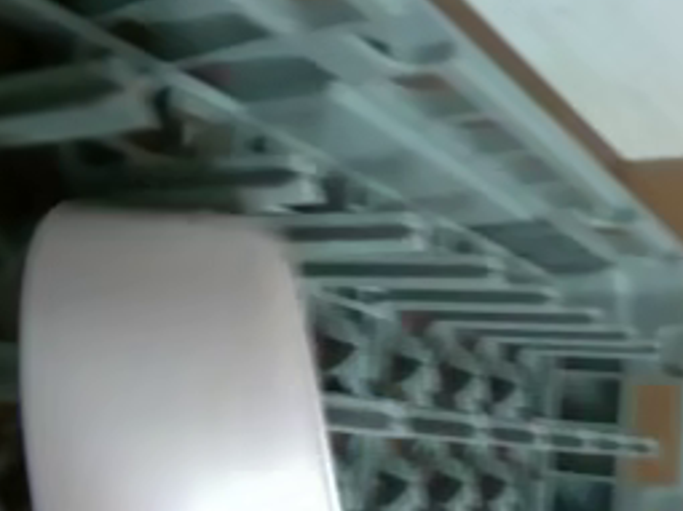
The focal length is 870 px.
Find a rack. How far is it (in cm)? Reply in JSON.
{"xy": [456, 124], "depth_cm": 29.9}
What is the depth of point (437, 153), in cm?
32.6
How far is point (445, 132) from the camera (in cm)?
30.7
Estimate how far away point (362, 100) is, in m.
0.281
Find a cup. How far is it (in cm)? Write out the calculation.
Position in the image: (188, 445)
Edge pixels: (30, 496), (328, 444)
Span in the image = sqrt((328 - 30)**2 + (496 - 444)**2) = 303 px
Real span ~ 5.5 cm
Depth = focal length * real span / span in the image = 870 * 5.5 / 303 = 15.8 cm
